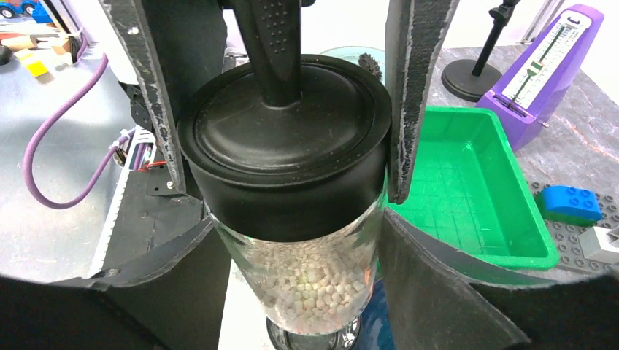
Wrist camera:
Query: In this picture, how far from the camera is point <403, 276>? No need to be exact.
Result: I'd estimate 103 millimetres.
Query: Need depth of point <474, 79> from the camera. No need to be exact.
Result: The camera is 584 millimetres from point <474, 79>.
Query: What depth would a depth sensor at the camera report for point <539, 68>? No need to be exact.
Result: That's 414 millimetres.
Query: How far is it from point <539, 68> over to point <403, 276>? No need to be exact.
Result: Straight line: 451 millimetres.
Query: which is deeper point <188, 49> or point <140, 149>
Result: Point <140, 149> is more distant.
